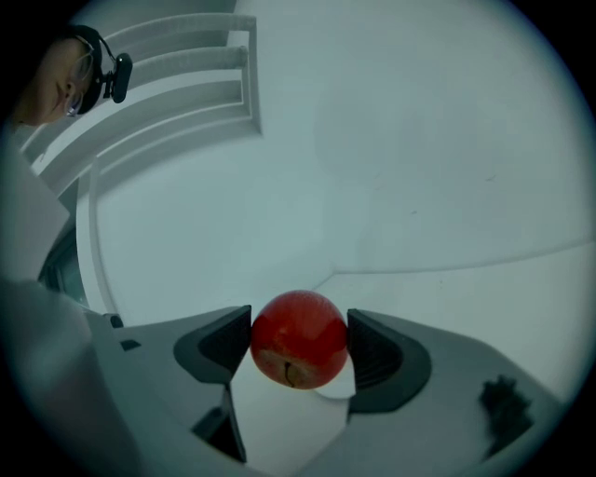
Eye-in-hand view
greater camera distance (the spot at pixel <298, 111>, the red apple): spot at pixel <298, 111>
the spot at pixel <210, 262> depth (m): 0.457
